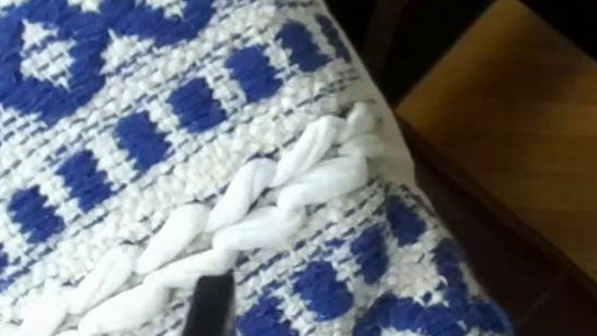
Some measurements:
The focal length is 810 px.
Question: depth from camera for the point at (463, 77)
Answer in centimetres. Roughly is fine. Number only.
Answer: 112

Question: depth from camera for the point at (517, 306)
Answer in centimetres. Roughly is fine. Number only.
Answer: 36

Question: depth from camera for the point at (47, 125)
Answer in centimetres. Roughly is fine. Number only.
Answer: 26

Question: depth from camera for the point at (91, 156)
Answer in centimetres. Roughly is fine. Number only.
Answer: 25

